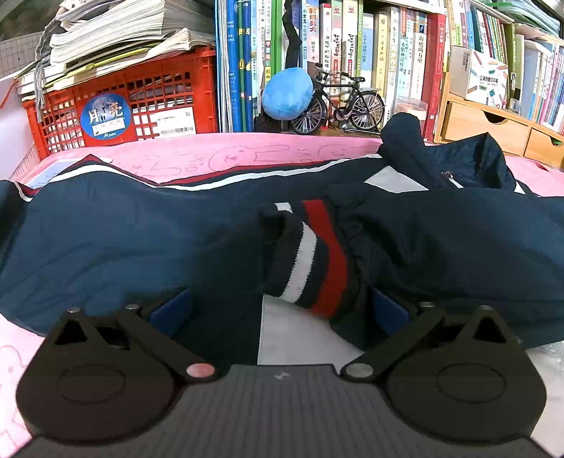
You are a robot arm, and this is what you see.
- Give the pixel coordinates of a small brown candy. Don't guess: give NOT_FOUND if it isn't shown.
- NOT_FOUND
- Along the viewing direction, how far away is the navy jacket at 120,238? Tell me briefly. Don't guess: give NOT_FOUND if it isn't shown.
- 169 millimetres from the camera.
